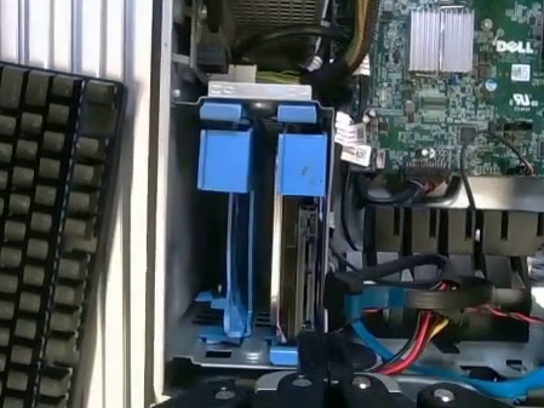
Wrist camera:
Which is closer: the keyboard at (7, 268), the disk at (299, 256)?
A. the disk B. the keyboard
A
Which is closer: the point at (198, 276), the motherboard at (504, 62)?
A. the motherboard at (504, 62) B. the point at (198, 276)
B
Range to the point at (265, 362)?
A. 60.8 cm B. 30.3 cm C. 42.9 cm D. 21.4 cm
D
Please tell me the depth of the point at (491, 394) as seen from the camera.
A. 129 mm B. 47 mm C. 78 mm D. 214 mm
D
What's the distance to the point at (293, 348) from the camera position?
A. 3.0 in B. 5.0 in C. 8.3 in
C
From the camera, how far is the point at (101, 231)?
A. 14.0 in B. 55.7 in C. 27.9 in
A
